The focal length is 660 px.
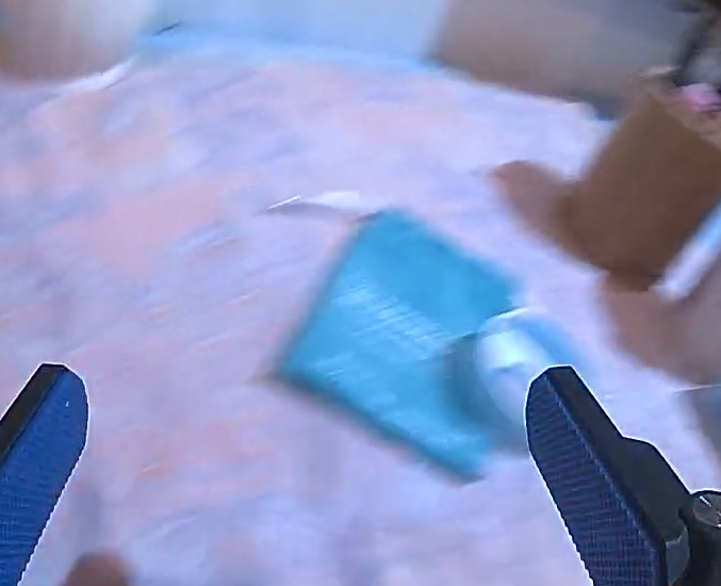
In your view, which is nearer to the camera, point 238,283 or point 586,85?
point 238,283

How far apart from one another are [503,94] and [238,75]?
0.24m

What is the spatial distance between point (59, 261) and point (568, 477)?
0.22 metres

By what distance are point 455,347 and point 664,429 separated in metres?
0.13

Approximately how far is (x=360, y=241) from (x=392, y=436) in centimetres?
10.3

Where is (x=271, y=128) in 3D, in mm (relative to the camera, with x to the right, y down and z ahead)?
(-51, -93, 361)

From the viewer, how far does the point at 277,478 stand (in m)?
0.23

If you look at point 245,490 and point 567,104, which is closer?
point 245,490

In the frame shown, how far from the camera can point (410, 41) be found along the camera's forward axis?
0.52m

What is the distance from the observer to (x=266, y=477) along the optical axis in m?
0.23

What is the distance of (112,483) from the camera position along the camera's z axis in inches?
7.83

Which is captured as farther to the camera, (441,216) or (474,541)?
(441,216)

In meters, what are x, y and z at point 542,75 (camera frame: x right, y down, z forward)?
(0.186, -0.212, 0.612)

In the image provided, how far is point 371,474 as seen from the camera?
0.24 meters

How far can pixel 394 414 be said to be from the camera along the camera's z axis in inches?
10.16

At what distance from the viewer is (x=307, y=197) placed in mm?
335

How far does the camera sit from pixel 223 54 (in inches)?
16.06

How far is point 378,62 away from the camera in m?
0.49

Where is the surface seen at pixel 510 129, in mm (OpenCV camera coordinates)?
(116, -121, 478)

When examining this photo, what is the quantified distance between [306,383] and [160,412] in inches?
2.24

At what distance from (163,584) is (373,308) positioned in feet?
0.50

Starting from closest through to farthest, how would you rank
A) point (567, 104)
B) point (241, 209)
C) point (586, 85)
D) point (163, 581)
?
1. point (163, 581)
2. point (241, 209)
3. point (567, 104)
4. point (586, 85)

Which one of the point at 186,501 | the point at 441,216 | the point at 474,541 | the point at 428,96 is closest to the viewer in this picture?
the point at 186,501
